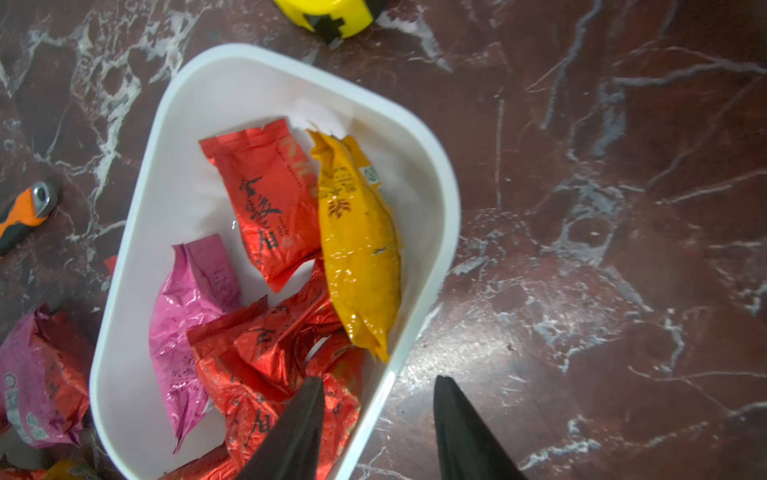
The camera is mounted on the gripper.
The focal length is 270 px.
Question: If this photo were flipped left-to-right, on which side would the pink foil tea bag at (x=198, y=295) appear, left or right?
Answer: right

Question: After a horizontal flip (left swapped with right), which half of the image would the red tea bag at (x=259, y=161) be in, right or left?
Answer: right

